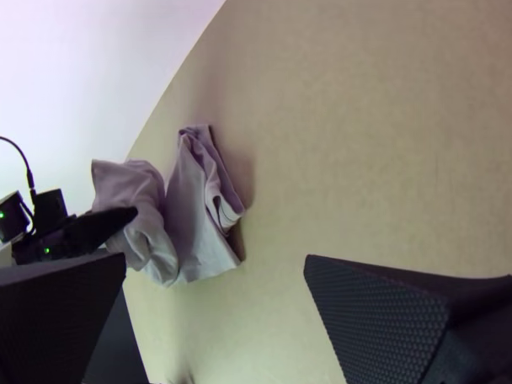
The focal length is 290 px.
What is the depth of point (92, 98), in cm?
52.8
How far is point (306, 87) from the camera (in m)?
0.271
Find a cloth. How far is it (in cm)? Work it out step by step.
Pixel: (179, 216)
Edge pixels: (122, 229), (234, 189)
Apparent span = sqrt((234 - 122)^2 + (229 - 189)^2) = 119 px
Physical span: about 16.5 cm
Distance from the camera = focal length * physical span / apparent span = 290 * 16.5 / 119 = 40.2 cm
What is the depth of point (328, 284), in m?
0.090
